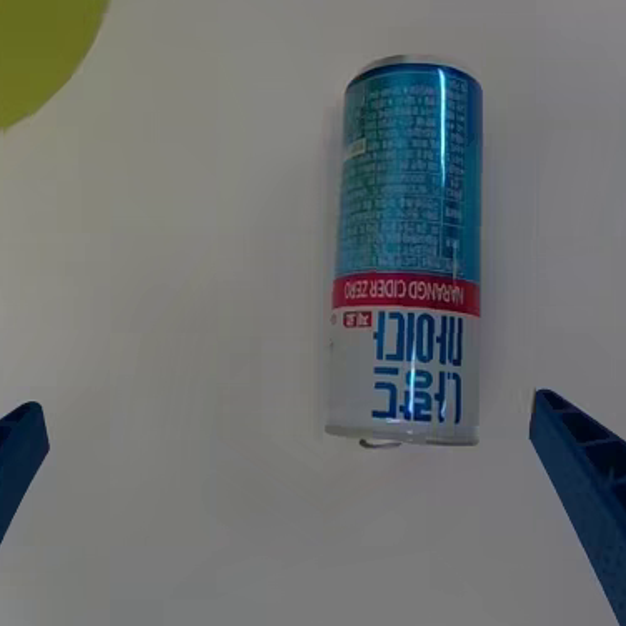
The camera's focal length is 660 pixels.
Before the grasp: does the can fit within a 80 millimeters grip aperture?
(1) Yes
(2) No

(1)

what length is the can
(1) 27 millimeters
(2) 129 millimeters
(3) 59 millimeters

(2)

